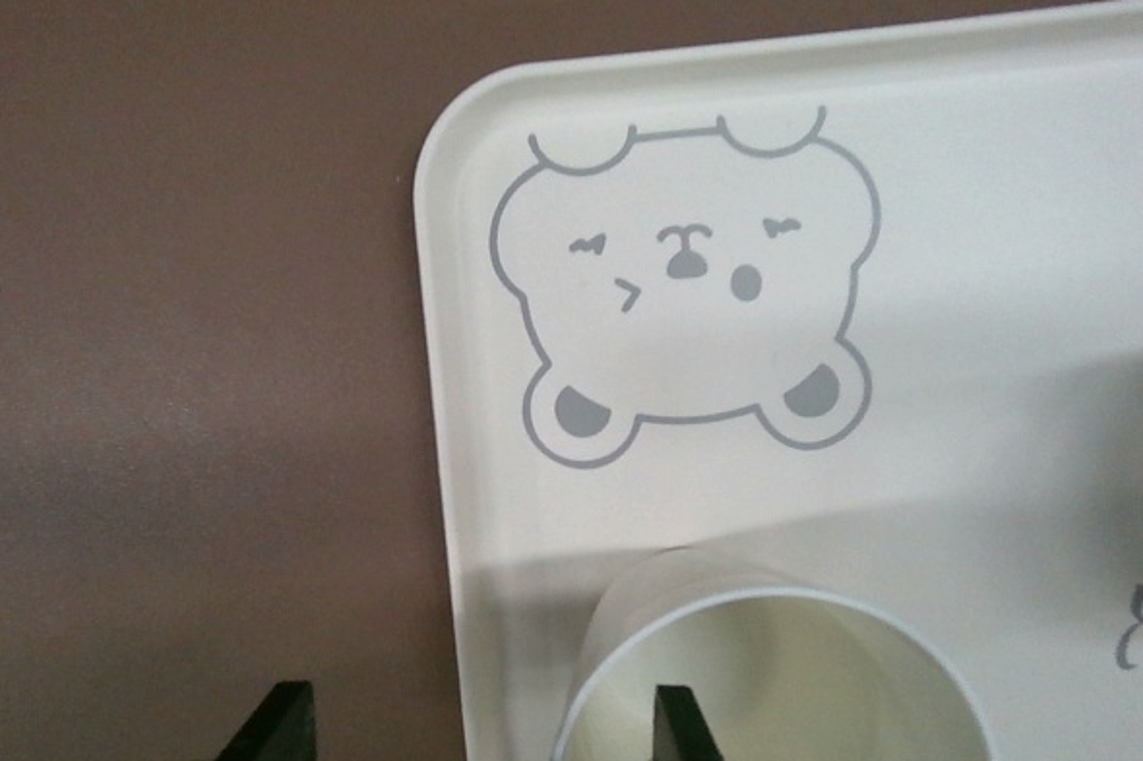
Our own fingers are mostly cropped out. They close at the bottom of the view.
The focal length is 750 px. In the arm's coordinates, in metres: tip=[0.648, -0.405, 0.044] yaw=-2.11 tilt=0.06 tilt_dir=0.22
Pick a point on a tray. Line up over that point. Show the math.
Tray: pixel (783, 303)
Where the gripper would land: (499, 669)
Error right in the picture ≈ 0.079 m
Error up in the picture ≈ 0.100 m
Picture right, in the arm's axes = (cos(yaw), sin(yaw)) = (cos(-2.11), sin(-2.11)) = (-0.513, -0.858)
Picture up, in the arm's axes = (-sin(yaw), cos(yaw)) = (0.858, -0.513)
Move = error right × picture right + error up × picture up = 0.079 × (-0.513, -0.858) + 0.100 × (0.858, -0.513) = (0.045, -0.119) m
Goal = tip + move = (0.648, -0.405) + (0.045, -0.119) = (0.693, -0.524) m
Length of the move = √(0.045² + (-0.119)²) = 0.127 m
Lined up to begin with (within 0.02 m)? 0.127 ≥ 0.02, so no
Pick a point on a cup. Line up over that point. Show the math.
Cup: pixel (822, 694)
Where the gripper would land: (499, 669)
Error right in the picture ≈ 0.084 m
Error up in the picture ≈ -0.001 m
Picture right, in the arm's axes = (cos(yaw), sin(yaw)) = (cos(-2.11), sin(-2.11)) = (-0.513, -0.858)
Picture up, in the arm's axes = (-sin(yaw), cos(yaw)) = (0.858, -0.513)
Move = error right × picture right + error up × picture up = 0.084 × (-0.513, -0.858) + (-0.001) × (0.858, -0.513) = (-0.044, -0.072) m
Goal = tip + move = (0.648, -0.405) + (-0.044, -0.072) = (0.604, -0.477) m
Length of the move = √((-0.044)² + (-0.072)²) = 0.084 m
Lined up to begin with (within 0.02 m)? 0.084 ≥ 0.02, so no
